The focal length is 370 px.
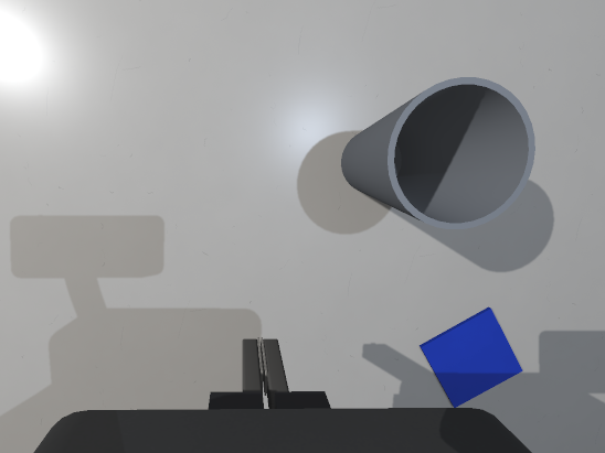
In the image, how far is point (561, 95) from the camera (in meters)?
0.302

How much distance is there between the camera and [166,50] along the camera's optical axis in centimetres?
24.9

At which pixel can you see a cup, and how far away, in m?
(446, 154), 0.236 m

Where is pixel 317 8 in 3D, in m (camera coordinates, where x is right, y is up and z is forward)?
(0.008, 0.151, 0.263)

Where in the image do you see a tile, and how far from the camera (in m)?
(471, 357), 0.320 m

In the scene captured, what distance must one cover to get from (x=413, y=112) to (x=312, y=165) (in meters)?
0.082

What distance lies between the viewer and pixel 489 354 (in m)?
0.322

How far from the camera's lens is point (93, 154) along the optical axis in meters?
0.249

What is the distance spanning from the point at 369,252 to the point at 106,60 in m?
0.235

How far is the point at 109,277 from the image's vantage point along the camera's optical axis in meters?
0.264

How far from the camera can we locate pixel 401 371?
1.035ft

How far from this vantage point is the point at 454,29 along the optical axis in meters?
0.281

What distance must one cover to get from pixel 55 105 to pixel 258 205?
16.0cm

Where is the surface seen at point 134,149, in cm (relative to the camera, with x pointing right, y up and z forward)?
(-12.2, 5.6, 25.4)

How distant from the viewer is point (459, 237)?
306mm
